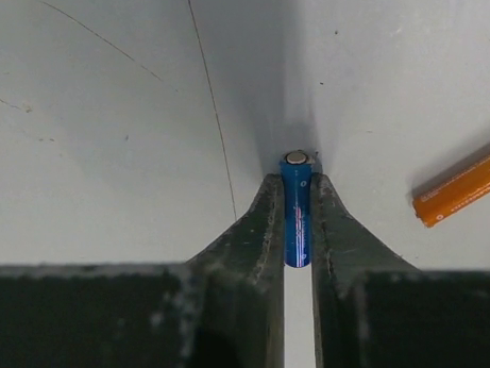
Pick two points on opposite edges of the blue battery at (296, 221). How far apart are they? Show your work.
True span ≈ 3.5 cm
Edge pixels: (296, 151), (296, 267)
Span in pixels = 267 - 151 = 116 px
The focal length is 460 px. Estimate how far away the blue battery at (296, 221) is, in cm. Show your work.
Depth = focal length · true span / span in pixels = 460 · 3.5 / 116 = 13.9 cm
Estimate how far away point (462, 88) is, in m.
0.138
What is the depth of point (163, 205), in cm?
15.3
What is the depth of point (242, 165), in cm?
14.7
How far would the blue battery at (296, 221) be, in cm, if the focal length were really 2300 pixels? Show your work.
Depth = focal length · true span / span in pixels = 2300 · 3.5 / 116 = 69.4 cm
